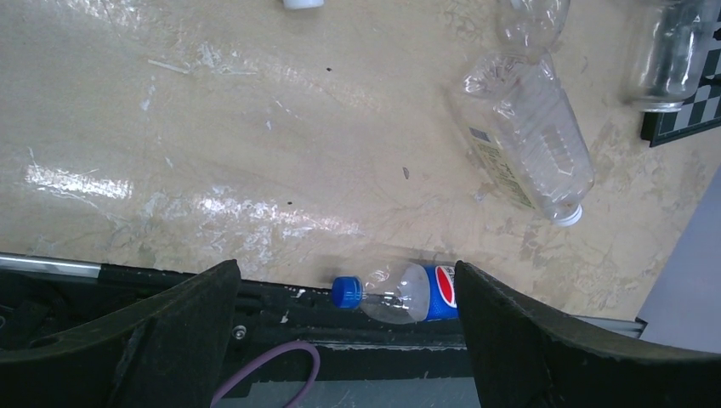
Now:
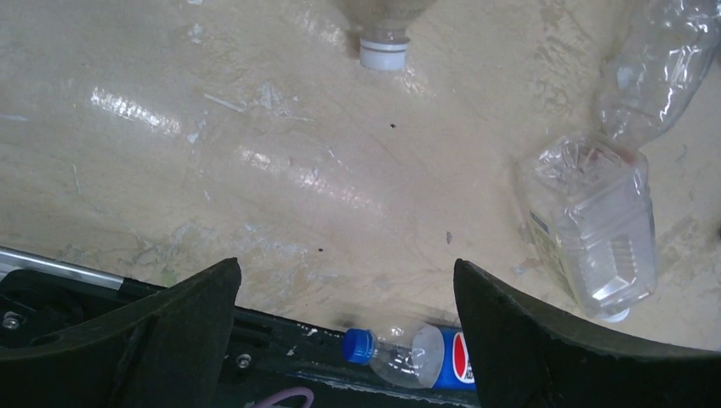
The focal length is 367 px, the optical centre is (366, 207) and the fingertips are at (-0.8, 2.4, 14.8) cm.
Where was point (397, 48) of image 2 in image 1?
out of view
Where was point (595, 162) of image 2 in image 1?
[510, 70]
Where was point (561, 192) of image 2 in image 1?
[488, 97]
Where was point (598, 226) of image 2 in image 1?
[527, 118]
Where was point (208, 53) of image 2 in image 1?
[144, 20]
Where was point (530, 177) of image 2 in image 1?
[461, 98]
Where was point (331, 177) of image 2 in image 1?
[283, 127]
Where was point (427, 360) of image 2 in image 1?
[414, 292]
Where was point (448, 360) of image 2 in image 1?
[435, 290]
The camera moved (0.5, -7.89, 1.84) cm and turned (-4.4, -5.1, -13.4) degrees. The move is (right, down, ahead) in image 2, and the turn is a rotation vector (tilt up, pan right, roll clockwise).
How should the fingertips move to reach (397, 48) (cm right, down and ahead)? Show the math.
Match in image 1: out of view, so can't triangulate
Depth ≈ 22.1 cm
Right of the camera = (x - centre x) × depth / focal length = (397 - 366) × 22.1 / 367 = 1.9 cm
Down from the camera = (y - centre y) × depth / focal length = (48 - 207) × 22.1 / 367 = -9.6 cm
Offset = (right, down, depth) - fingertips = (1.9, -9.6, 22.1) - (-0.8, 2.4, 14.8) = (2.7, -12.0, 7.3) cm
If I closed now, would that point be between the fingertips? no
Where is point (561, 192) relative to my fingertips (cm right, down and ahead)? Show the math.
Match in image 1: (488, 97)
Lens distortion: small
Corrected for the turn = (488, 97) rotated by (4.4, 5.1, 13.4) degrees = (556, 98)
Parallax in y = 98 - 192 = -94 px
Pixels from centre = 98 - 207 = -109 px
Depth = (focal length × move down - pixels from centre × move ahead) / parallax = (367 × (-7.89) - (-109) × 1.84) / (-94) = (-2895.63 - (-200.56)) / (-94) = -2695.07 / (-94) = 28.7 cm
Right of the camera ≈ 15.4 cm
Down from the camera ≈ -1.2 cm
Offset = (right, down, depth) - fingertips = (15.4, -1.2, 28.7) - (-0.8, 2.4, 14.8) = (16.2, -3.6, 13.9) cm
If I closed now, would that point be between the fingertips? no
